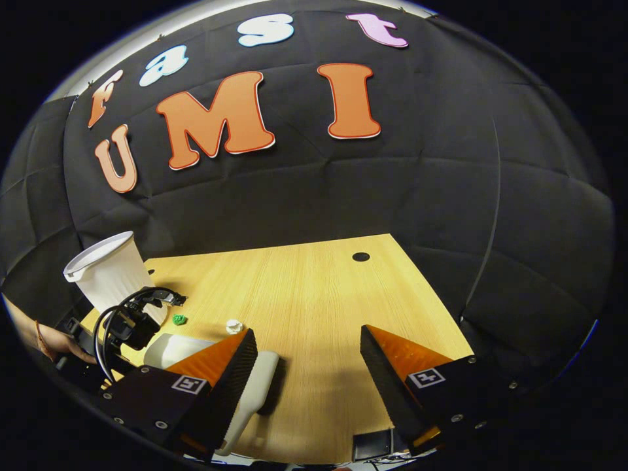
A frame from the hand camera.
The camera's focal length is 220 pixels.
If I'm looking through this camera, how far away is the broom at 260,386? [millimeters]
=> 206 millimeters
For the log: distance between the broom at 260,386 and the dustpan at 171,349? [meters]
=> 0.225 meters
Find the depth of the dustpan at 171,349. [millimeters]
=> 284 millimeters
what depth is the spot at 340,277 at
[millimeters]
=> 513 millimeters
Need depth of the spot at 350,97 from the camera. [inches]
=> 17.8 inches
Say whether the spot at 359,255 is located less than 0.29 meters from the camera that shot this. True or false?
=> false
